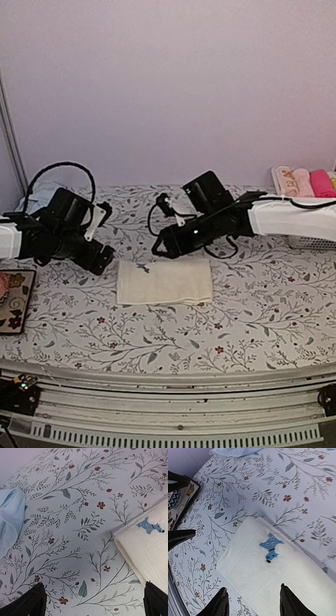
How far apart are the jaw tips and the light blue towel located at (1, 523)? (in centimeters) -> 32.9cm
